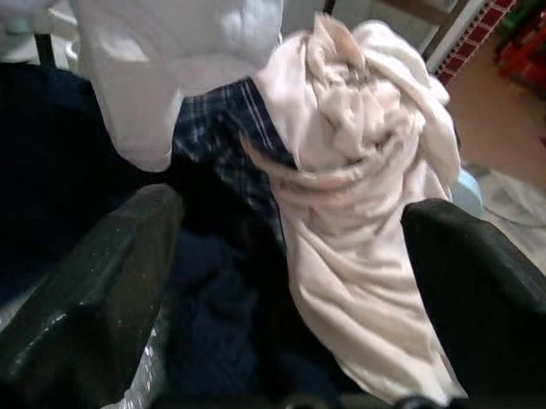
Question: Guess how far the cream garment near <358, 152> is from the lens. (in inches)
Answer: ~8.5 inches.

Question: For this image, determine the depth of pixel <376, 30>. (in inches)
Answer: ~10.2 inches.

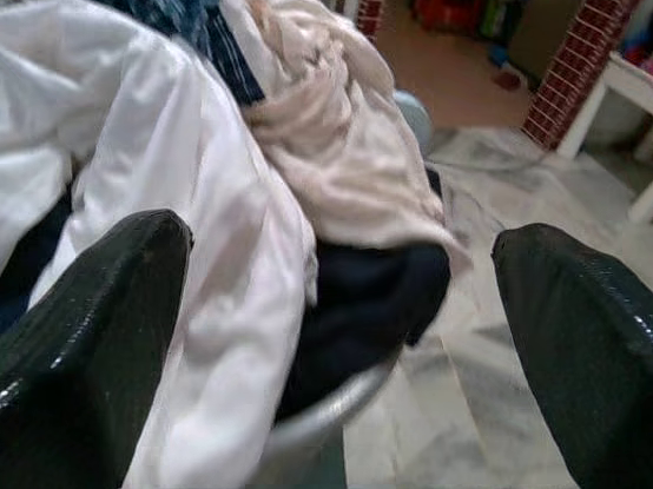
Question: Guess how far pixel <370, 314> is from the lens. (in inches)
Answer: ~12.2 inches.

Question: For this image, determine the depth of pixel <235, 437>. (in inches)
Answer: ~9.5 inches.

